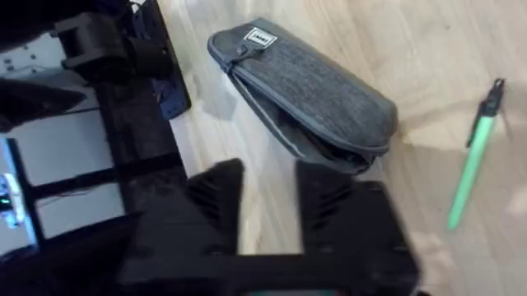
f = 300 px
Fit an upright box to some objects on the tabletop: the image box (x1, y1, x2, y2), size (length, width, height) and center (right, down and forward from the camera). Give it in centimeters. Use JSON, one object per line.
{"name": "gray pencil case", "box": [208, 19, 397, 174], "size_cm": [21.5, 7.4, 9.9], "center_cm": [3.8, -6.7, 31.6]}

